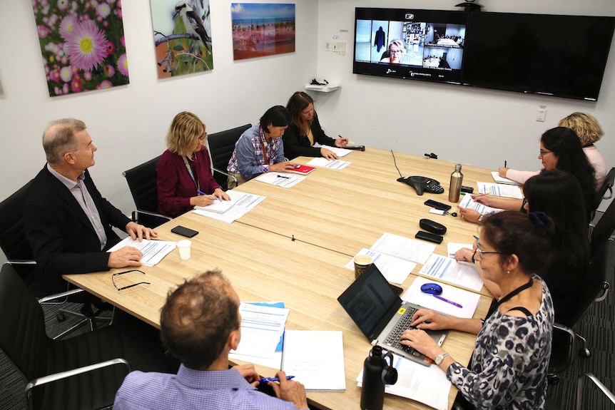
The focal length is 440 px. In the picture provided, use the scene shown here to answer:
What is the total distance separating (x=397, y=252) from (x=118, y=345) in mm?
1509

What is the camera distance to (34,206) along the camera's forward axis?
89.4 inches

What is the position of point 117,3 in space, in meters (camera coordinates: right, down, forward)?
(-1.58, -1.67, 3.64)

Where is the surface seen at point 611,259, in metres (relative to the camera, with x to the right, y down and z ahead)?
(1.42, 0.25, 2.05)

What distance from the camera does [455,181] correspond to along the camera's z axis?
3047 mm

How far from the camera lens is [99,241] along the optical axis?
2.66 meters

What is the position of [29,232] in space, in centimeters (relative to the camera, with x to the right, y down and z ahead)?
(-143, 14, 226)

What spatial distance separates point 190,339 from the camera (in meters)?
1.21

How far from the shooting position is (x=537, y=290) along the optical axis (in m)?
1.60

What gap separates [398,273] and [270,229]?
0.85 meters

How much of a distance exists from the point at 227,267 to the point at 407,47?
13.8ft

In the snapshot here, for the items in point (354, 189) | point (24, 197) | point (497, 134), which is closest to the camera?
point (24, 197)

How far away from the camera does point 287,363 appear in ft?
5.45

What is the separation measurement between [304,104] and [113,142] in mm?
1747

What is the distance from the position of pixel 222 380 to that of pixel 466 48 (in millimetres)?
4908

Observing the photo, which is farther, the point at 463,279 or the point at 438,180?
the point at 438,180

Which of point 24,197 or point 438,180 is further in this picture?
point 438,180

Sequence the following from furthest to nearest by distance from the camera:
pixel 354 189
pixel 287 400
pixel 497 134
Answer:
pixel 497 134
pixel 354 189
pixel 287 400

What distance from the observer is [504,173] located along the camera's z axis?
3576 millimetres

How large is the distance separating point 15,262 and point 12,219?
251mm

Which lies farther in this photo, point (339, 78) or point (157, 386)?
point (339, 78)

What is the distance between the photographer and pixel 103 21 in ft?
11.7

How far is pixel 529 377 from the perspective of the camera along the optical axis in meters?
1.52
